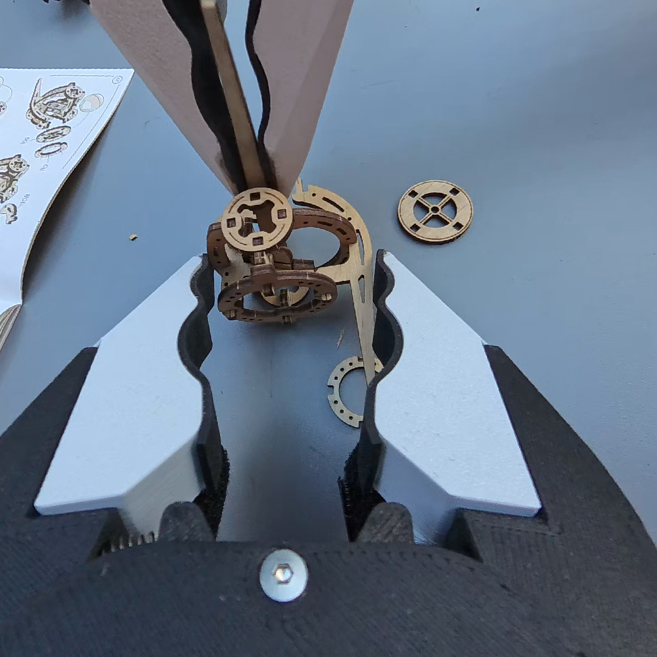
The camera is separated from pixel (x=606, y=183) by 7 in.
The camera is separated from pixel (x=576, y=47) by 7 in.
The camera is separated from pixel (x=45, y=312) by 7 in.
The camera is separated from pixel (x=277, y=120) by 4 in.
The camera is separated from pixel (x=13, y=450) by 3 in.
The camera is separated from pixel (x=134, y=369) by 3 in.
